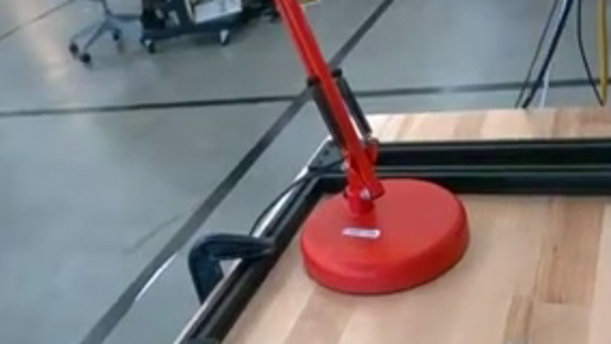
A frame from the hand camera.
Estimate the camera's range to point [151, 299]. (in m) 2.10
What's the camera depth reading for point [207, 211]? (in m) 2.51
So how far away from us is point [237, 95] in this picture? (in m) 3.42
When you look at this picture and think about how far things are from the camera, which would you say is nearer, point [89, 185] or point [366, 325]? point [366, 325]
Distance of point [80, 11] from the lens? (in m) 5.42
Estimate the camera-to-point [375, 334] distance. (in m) 0.52
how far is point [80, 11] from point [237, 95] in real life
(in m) 2.57
